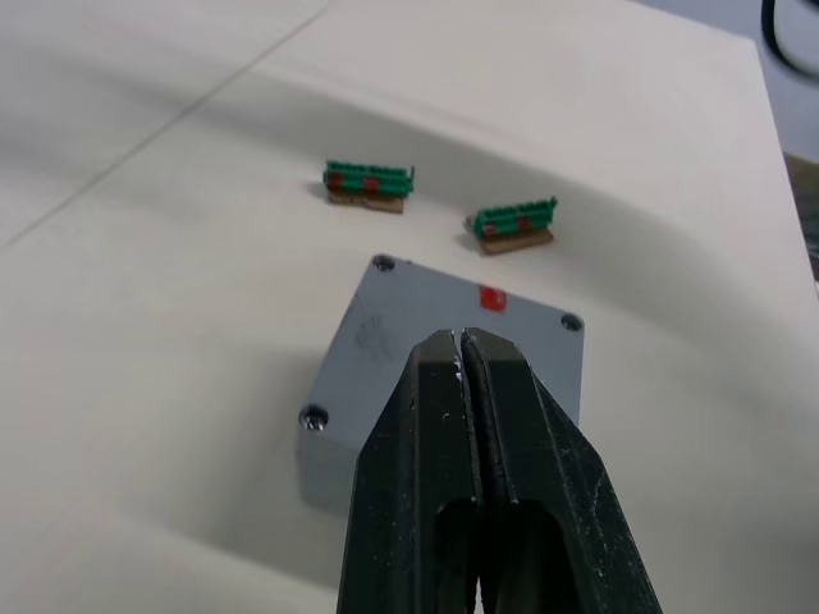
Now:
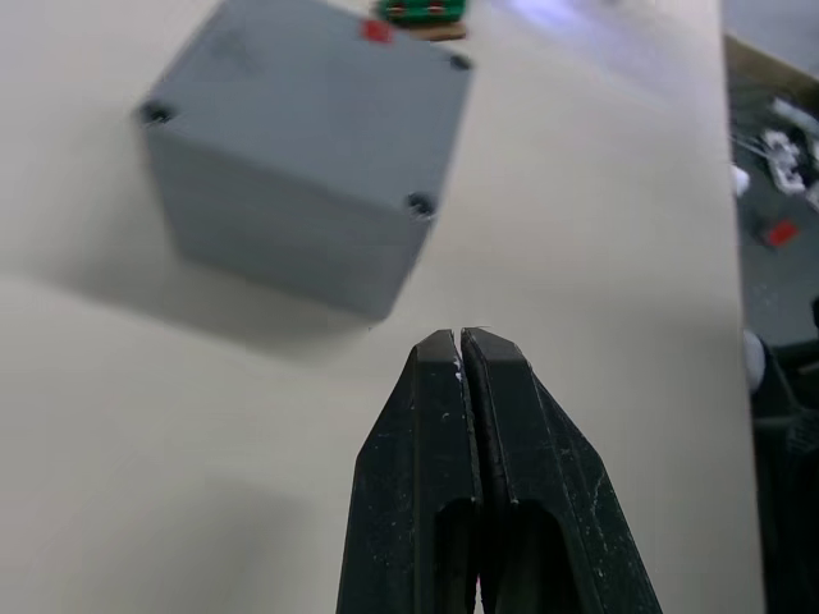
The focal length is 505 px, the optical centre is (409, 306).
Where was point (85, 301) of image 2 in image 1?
[208, 534]
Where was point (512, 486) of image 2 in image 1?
on the gripper
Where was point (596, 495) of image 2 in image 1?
on the gripper
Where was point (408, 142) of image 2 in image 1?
hidden
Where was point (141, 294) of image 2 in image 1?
[259, 526]
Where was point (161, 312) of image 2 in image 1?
[278, 546]
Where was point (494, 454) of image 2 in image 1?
on the gripper
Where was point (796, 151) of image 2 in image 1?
out of view
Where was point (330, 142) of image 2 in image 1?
hidden
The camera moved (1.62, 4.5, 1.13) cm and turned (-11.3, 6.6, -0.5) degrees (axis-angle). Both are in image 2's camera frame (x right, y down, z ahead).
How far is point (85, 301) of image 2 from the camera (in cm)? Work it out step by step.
Same point in image 1: (208, 534)
Lens distortion: small
Without the rotation = (208, 534) rotated by (11.3, -6.6, 0.5) degrees = (152, 429)
Disparity in y = 429 − 301 = 128 px
Pixels from centre = 429 − 306 = 123 px
Depth = (focal length × move down − pixels from centre × move ahead) ÷ disparity = (505 × 4.5 − 123 × 1.13) ÷ 128 = (2272.5 − 138.99) ÷ 128 = 2133.51 ÷ 128 = 16.7 cm
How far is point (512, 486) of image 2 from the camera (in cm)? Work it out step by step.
Same point in image 1: it moves with the camera, so can't triangulate
Depth ≈ 5.8 cm
